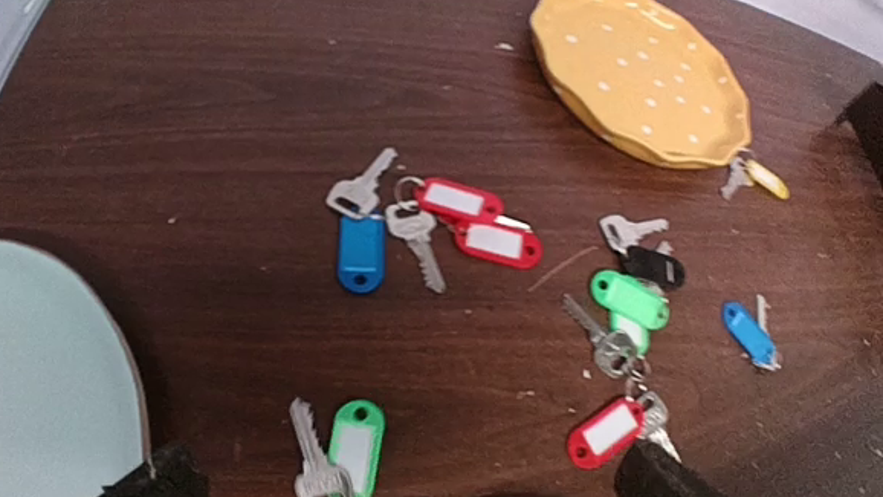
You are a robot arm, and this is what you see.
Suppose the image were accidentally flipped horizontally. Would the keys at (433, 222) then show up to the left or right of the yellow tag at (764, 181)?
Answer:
right
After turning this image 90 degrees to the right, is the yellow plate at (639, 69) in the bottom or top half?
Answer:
bottom
